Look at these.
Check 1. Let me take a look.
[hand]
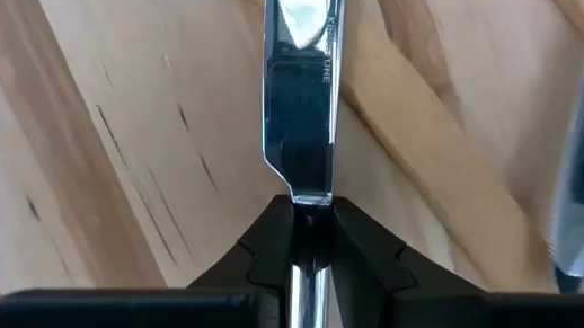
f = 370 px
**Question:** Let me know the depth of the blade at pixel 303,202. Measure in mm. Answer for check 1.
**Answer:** 99 mm

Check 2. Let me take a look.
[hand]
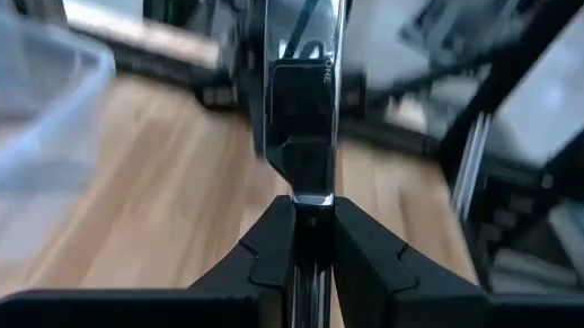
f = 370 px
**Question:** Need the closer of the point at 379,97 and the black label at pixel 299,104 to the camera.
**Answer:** the black label at pixel 299,104

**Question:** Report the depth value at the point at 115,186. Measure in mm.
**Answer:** 424 mm

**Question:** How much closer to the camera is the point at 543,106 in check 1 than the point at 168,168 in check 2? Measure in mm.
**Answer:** 349 mm

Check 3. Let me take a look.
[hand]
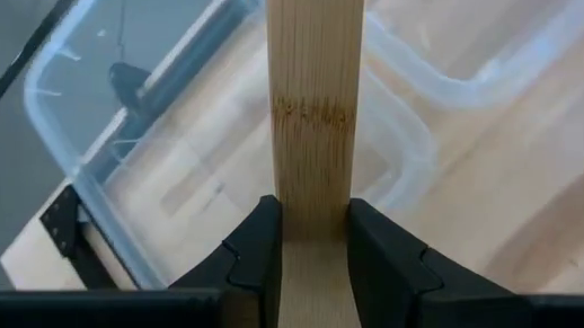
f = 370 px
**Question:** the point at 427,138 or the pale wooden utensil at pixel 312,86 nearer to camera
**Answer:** the pale wooden utensil at pixel 312,86

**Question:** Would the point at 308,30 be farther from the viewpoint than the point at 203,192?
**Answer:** no

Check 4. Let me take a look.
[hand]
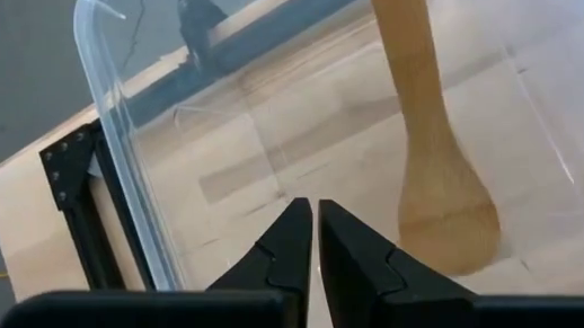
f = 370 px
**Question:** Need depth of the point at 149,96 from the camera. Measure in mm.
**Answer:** 318 mm

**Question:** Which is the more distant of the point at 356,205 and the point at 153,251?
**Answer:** the point at 356,205

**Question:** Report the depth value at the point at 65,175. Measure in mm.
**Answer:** 326 mm

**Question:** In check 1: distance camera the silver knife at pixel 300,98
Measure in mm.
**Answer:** 96 mm

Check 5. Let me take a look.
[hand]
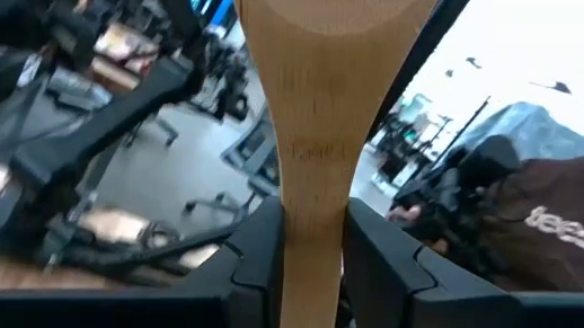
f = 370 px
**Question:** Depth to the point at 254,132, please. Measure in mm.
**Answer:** 2531 mm

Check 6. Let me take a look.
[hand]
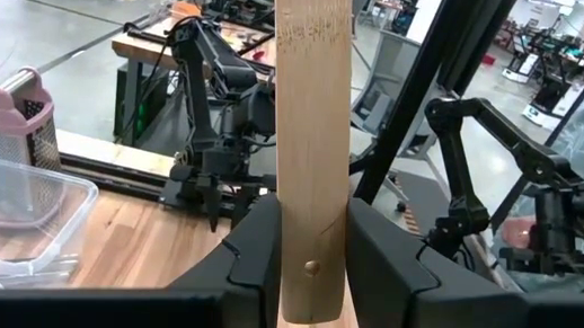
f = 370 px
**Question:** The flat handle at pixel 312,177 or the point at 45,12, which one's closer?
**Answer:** the flat handle at pixel 312,177

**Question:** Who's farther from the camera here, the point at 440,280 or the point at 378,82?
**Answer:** the point at 378,82

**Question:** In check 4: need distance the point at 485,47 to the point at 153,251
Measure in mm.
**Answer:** 255 mm

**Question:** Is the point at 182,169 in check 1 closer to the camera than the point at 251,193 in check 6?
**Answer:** yes

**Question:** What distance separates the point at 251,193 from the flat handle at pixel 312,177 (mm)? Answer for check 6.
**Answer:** 506 mm

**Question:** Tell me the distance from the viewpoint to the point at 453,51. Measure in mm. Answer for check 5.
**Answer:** 3862 mm

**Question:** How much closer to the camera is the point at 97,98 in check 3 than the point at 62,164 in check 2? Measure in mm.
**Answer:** 82 mm

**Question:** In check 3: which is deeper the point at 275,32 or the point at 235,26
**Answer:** the point at 235,26

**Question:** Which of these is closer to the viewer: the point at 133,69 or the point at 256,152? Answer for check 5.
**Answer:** the point at 133,69

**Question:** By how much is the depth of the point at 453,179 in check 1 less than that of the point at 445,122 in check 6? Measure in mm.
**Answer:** 790 mm

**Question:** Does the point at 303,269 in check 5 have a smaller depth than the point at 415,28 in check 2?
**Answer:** yes

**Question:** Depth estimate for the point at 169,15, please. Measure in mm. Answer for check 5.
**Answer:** 502 mm

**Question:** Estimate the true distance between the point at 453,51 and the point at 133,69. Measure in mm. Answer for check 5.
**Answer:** 3360 mm

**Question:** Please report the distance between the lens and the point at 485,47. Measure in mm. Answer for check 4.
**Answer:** 263 mm

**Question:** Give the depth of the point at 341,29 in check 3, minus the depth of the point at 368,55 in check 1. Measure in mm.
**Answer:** -21 mm

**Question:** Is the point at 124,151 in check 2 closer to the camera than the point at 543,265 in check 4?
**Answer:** no

